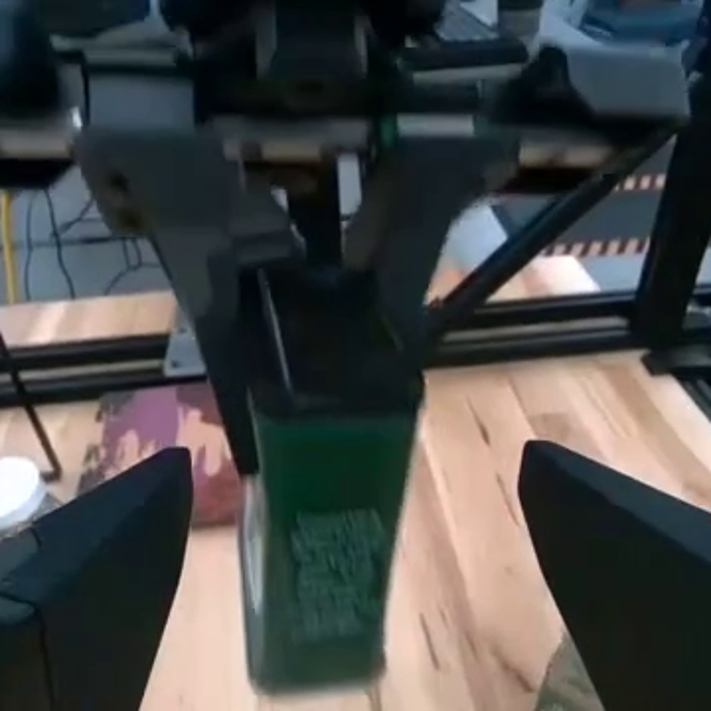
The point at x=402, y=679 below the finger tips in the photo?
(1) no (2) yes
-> 2
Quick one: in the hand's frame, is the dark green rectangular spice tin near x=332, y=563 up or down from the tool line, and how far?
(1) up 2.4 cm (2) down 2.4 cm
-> 2
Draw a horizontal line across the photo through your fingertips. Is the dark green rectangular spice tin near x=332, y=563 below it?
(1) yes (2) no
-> 1
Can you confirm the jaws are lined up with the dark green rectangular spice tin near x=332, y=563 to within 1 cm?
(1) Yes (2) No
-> 2
